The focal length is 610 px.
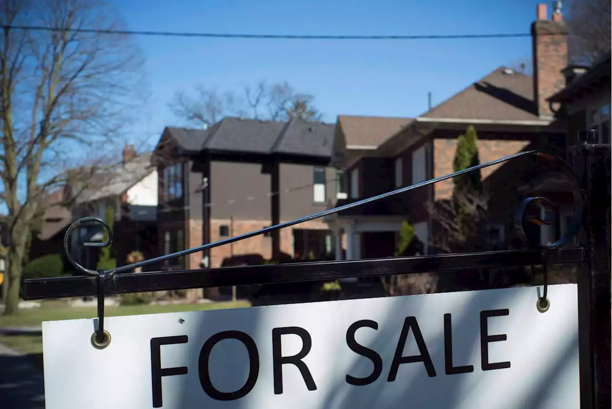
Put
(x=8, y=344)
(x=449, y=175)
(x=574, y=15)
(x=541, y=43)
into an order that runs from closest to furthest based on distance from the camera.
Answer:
(x=449, y=175), (x=8, y=344), (x=541, y=43), (x=574, y=15)

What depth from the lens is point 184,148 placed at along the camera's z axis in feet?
98.5

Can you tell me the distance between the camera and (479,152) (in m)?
18.6

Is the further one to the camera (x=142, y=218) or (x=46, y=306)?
(x=142, y=218)

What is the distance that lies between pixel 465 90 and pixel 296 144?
40.7ft

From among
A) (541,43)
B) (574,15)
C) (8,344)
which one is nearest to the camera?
(8,344)

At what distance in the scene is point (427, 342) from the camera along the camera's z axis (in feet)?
6.14

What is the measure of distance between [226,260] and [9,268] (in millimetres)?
8779

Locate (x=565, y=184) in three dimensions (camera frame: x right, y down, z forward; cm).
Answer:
(613, -47, 1449)

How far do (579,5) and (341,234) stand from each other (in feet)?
40.7

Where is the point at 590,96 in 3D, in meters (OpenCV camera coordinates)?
(7.33, -2.78, 15.79)

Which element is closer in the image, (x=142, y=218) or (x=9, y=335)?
(x=9, y=335)

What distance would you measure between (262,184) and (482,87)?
13720 millimetres

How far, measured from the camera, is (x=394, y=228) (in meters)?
22.4

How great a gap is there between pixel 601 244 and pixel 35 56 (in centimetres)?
2335

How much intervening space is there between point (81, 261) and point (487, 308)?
136ft

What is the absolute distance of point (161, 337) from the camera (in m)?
1.64

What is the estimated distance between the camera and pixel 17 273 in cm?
2194

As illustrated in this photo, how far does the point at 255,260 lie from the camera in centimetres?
2823

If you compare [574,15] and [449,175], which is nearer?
[449,175]

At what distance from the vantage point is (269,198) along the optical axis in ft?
102

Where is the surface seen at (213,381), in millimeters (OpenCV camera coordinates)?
(-251, 481, 1672)

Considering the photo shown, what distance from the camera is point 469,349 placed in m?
1.91
